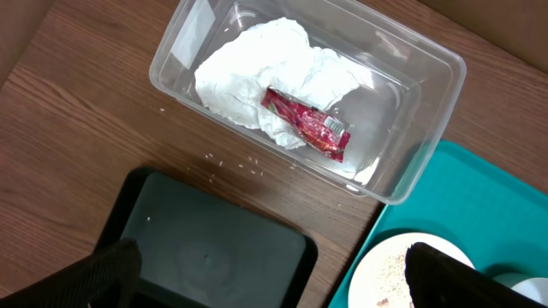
Prompt: How much lateral travel brings the tool tip in line with the plate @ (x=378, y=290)?
A. 5.7 in to the right
B. 5.7 in to the left
Response: A

Prompt: In gripper-forward terms, how far away is the plate from the tips?
A. 7.8 in
B. 3.7 in
C. 5.3 in
Response: A

Prompt: wrist camera: gripper needs up or down to point at the plate?
A. up
B. down
Response: B

